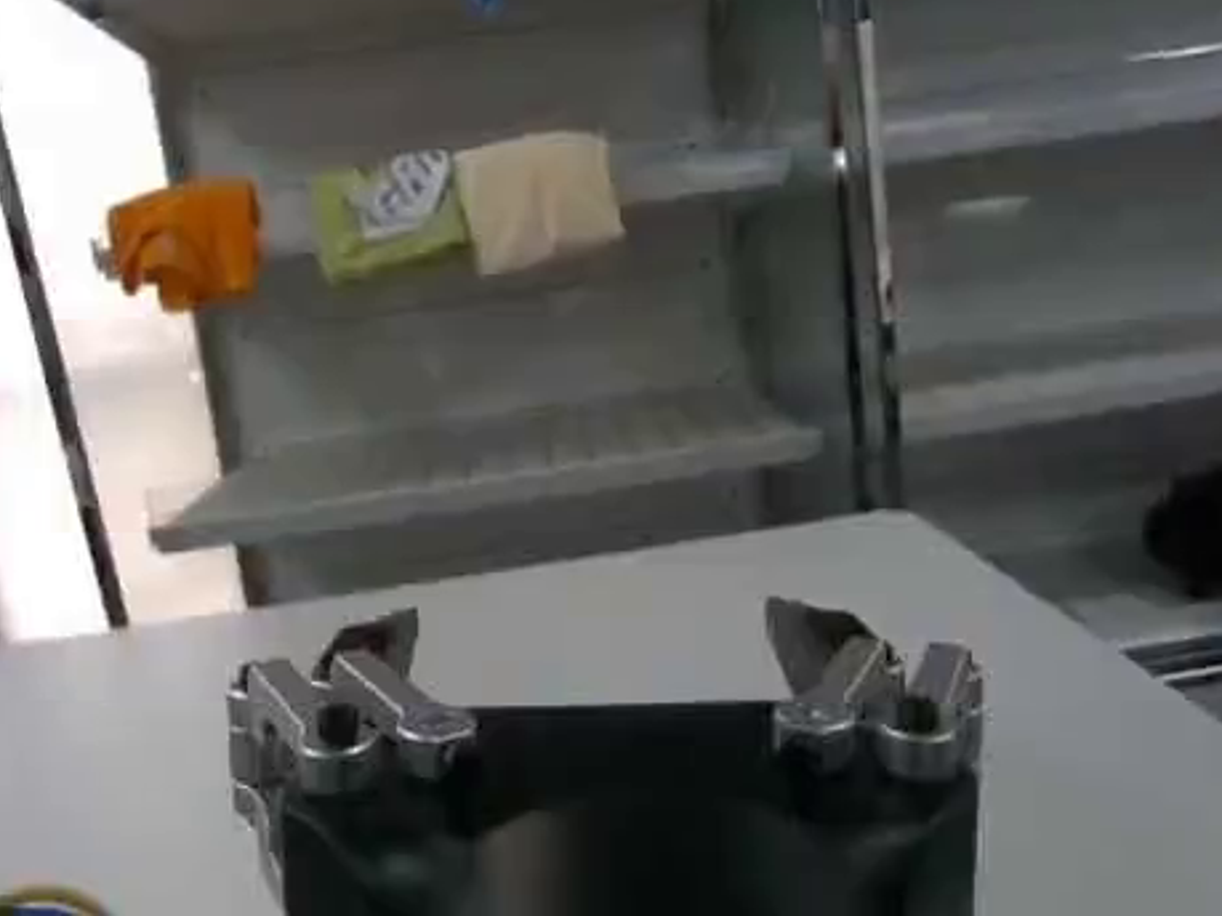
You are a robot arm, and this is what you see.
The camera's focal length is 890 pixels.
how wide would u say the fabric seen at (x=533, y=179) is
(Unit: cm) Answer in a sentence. Measured across, the fabric seen at (x=533, y=179) comes to 18.7 cm.
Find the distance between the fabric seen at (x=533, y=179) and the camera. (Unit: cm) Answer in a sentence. The depth of the fabric seen at (x=533, y=179) is 111.0 cm.
